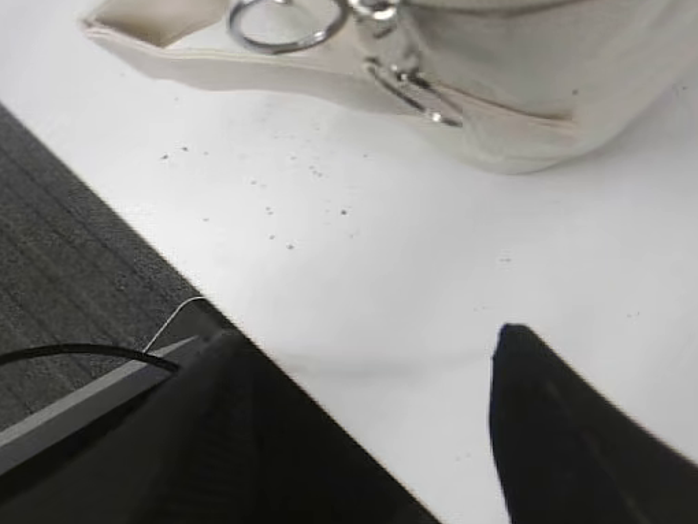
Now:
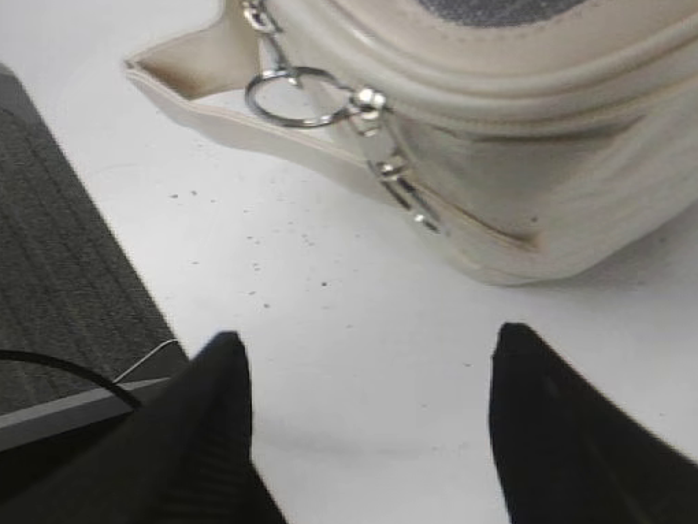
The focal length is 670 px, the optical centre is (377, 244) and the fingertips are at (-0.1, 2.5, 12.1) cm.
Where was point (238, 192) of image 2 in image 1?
[231, 137]
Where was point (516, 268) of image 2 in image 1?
[547, 153]
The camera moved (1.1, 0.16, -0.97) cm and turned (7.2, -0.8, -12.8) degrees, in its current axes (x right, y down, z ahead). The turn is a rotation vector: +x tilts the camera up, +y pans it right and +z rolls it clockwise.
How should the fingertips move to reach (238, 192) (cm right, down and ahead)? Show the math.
Match in image 1: (231, 137)
Lens distortion: small
With the camera's turn undone = (231, 137) rotated by (-7.2, 0.8, 12.8) degrees = (260, 194)
Disparity in x = 260 - 238 = 22 px
Pixels from centre = 260 - 377 = -117 px
Depth = (focal length * move right - pixels from centre * move ahead) / disparity = (670 * 1.1 - (-117) * (-0.97)) / 22 = (737 - 113.49) / 22 = 623.51 / 22 = 28.3 cm
Right of the camera = (x - centre x) * depth / focal length = (238 - 377) * 28.3 / 670 = -5.9 cm
Down from the camera = (y - centre y) * depth / focal length = (192 - 244) * 28.3 / 670 = -2.2 cm
Offset = (right, down, depth) - fingertips = (-5.9, -2.2, 28.3) - (-0.1, 2.5, 12.1) = (-5.8, -4.7, 16.2) cm
Between the fingers? no
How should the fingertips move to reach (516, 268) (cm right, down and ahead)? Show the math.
Match in image 1: (547, 153)
Lens distortion: small
With the camera's turn undone = (547, 153) rotated by (-7.2, 0.8, 12.8) degrees = (563, 278)
Disparity in x = 563 - 516 = 47 px
Pixels from centre = 563 - 377 = 186 px
Depth = (focal length * move right - pixels from centre * move ahead) / disparity = (670 * 1.1 - 186 * (-0.97)) / 47 = (737 - (-180.42)) / 47 = 917.42 / 47 = 19.5 cm
Right of the camera = (x - centre x) * depth / focal length = (516 - 377) * 19.5 / 670 = 4.0 cm
Down from the camera = (y - centre y) * depth / focal length = (268 - 244) * 19.5 / 670 = 0.7 cm
Offset = (right, down, depth) - fingertips = (4.0, 0.7, 19.5) - (-0.1, 2.5, 12.1) = (4.1, -1.8, 7.4) cm
Between the fingers? no
